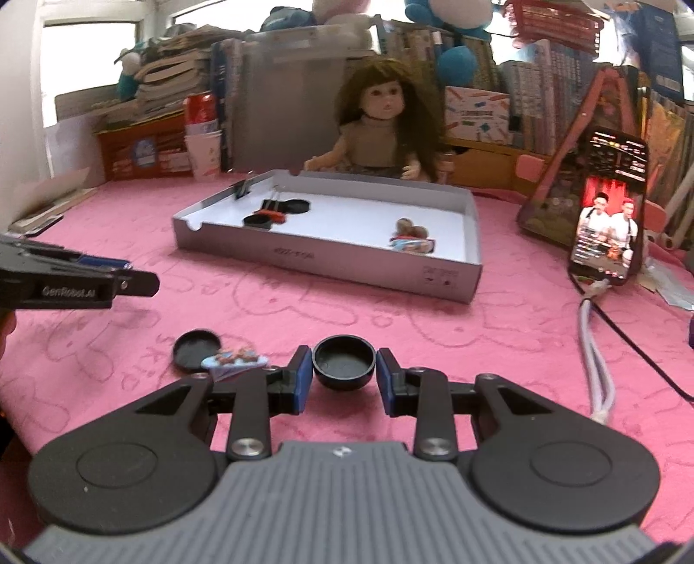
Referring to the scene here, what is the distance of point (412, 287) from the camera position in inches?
9.84

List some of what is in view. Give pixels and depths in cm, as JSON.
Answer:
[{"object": "small blue figurine clip", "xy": [234, 361], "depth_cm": 17.2}, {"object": "black round cap", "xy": [344, 360], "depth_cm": 15.7}]

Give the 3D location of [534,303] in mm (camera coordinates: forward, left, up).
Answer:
(242, -163, -23)

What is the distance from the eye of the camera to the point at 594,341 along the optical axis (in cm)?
19.6

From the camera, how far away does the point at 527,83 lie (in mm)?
425

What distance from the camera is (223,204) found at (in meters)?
0.381

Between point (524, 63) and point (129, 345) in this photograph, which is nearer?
point (129, 345)

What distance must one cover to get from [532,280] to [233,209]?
1.172 ft

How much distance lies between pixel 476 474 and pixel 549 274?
306 mm

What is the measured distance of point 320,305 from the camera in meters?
0.238

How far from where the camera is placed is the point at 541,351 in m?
0.192

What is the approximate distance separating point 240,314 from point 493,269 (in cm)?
23.3

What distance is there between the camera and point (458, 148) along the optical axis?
1.671ft

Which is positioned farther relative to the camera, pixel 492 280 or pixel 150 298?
pixel 492 280

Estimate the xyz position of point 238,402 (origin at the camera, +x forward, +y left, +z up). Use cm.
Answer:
(7.5, 2.6, -3.2)

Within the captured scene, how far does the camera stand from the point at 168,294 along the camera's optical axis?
0.244 meters

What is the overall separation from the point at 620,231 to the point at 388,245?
260 millimetres

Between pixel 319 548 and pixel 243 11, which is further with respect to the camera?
pixel 243 11
